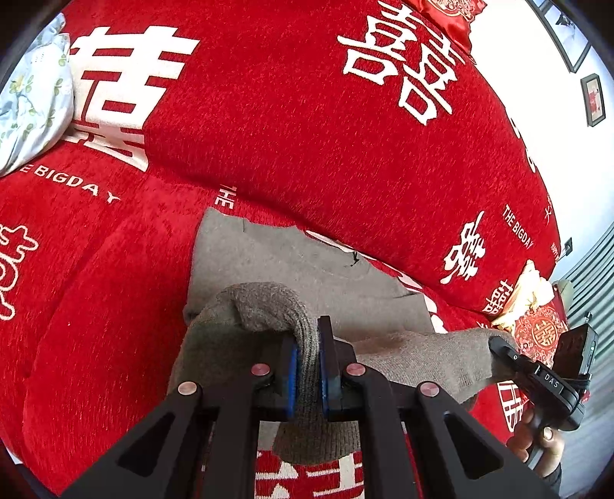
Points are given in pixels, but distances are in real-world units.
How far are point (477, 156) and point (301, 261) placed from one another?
1.475 feet

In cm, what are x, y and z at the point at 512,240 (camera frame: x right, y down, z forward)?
(66.1, -6.9, 55.9)

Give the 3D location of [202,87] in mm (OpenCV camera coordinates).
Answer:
(-170, -279, 274)

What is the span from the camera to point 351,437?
0.277 feet

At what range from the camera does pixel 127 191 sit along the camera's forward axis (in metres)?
0.288

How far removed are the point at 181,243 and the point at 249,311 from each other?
20.9 centimetres

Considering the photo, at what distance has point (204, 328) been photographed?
125 mm

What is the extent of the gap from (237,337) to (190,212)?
0.270 meters

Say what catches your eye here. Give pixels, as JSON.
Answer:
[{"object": "red sofa cover", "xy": [96, 307]}]

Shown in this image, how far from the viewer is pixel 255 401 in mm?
67

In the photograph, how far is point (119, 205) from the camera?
26.5cm

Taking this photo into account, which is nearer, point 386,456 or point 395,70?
point 386,456

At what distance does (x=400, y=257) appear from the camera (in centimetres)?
49.1

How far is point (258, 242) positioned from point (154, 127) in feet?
0.851

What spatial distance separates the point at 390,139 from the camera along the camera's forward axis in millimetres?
347

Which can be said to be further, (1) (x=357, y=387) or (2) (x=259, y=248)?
(2) (x=259, y=248)

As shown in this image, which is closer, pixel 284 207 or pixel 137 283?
pixel 137 283

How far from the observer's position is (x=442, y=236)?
46.1 centimetres
